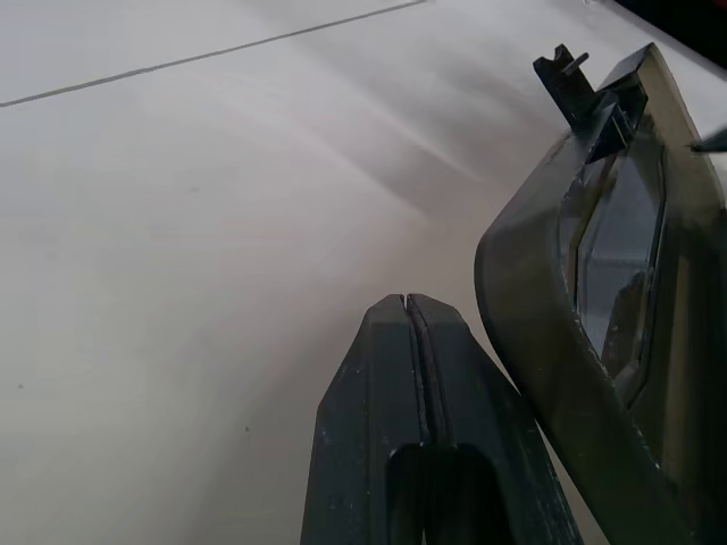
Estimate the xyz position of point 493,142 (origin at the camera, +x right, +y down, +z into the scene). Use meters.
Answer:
(0.056, -0.057, 0.194)

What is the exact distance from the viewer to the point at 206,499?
7.9cm

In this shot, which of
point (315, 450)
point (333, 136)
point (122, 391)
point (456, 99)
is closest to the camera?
point (315, 450)

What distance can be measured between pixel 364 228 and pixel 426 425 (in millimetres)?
83

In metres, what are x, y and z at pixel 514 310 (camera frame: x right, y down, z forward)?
(0.022, 0.005, 0.064)

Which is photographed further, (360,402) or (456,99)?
(456,99)

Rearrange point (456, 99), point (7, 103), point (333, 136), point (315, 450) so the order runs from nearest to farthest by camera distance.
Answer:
1. point (315, 450)
2. point (7, 103)
3. point (333, 136)
4. point (456, 99)

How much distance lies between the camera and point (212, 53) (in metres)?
0.162

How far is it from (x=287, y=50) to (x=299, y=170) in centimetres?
7.2

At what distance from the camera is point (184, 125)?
5.30 inches

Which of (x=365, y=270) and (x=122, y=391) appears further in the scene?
(x=365, y=270)

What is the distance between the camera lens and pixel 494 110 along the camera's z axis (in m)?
0.212

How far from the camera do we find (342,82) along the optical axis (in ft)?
0.592

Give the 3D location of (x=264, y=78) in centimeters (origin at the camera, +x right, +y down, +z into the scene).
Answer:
(-3.7, -7.2, 16.3)

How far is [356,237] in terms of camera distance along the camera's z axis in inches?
5.24

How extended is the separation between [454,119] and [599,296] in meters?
0.110

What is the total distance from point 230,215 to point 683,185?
17.3 cm

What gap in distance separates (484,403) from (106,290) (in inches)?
3.27

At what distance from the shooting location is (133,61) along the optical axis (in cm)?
14.4

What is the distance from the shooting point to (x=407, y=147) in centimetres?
16.9

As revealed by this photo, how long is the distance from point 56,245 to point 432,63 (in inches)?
7.27

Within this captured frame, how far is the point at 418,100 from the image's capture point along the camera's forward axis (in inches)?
7.56
